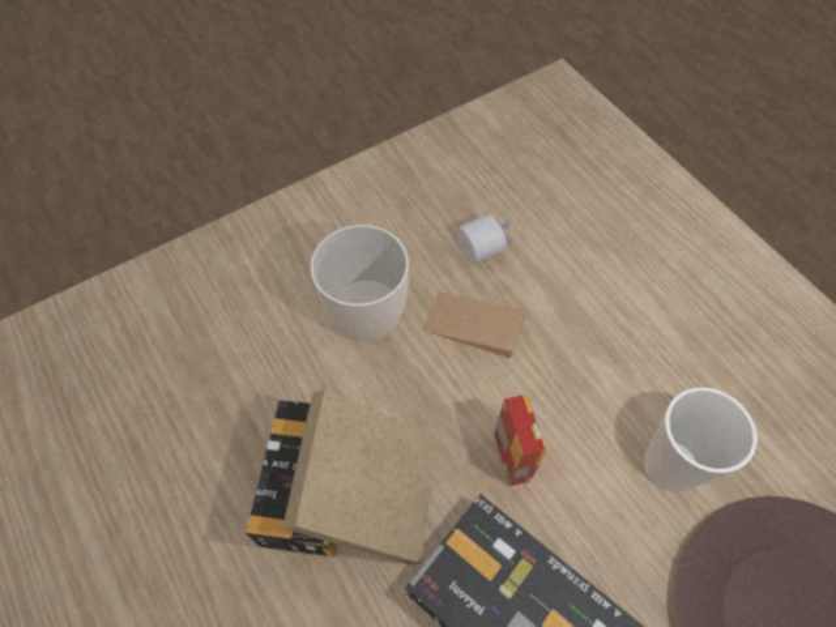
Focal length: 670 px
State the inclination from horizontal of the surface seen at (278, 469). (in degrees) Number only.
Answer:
0
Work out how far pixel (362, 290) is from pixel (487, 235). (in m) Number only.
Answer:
0.157
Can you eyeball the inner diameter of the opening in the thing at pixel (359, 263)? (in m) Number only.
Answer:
0.095
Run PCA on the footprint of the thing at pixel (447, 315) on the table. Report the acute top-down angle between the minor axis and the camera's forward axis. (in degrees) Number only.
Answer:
20
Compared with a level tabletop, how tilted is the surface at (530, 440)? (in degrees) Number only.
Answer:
0
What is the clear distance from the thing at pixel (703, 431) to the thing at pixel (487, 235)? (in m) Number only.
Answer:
0.265
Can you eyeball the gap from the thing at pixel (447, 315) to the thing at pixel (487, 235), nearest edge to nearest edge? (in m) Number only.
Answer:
0.045
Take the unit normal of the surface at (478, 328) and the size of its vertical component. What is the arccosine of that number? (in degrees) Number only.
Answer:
10
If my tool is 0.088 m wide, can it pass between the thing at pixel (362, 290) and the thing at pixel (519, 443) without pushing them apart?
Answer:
Yes.
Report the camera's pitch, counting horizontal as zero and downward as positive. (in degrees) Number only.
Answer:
60
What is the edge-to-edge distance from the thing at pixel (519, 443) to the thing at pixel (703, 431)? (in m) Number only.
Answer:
0.105
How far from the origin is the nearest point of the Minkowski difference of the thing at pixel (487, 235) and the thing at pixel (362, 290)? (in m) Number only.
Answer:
0.089
